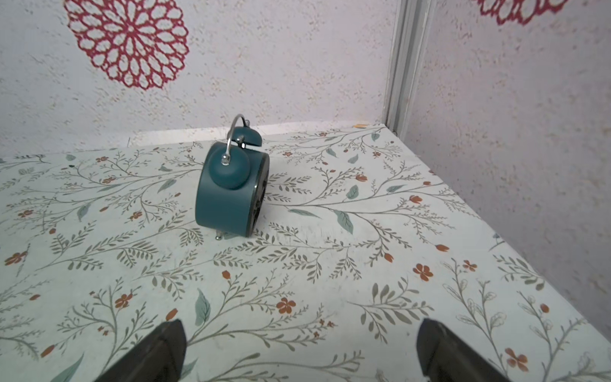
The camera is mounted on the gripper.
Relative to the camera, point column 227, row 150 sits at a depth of 9.6 inches.
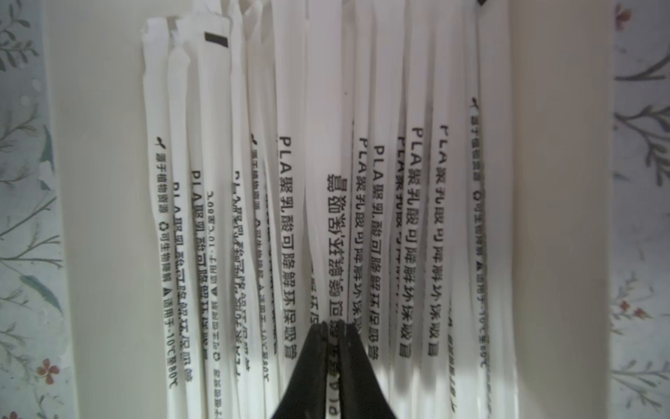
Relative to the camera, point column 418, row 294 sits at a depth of 4.5 inches.
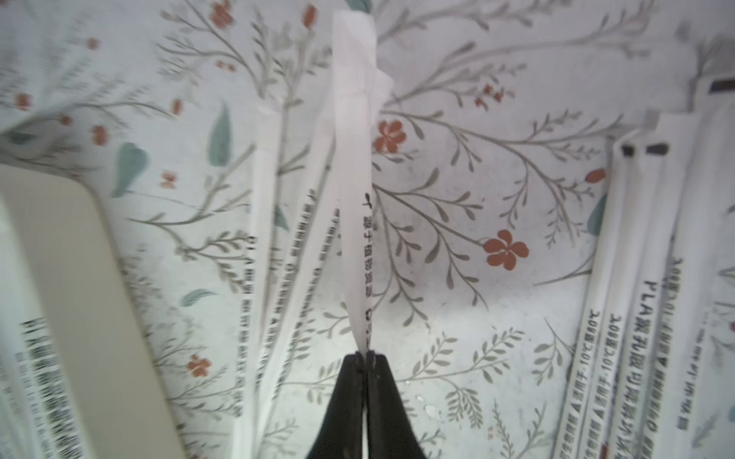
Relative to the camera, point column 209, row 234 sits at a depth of 5.7 inches.
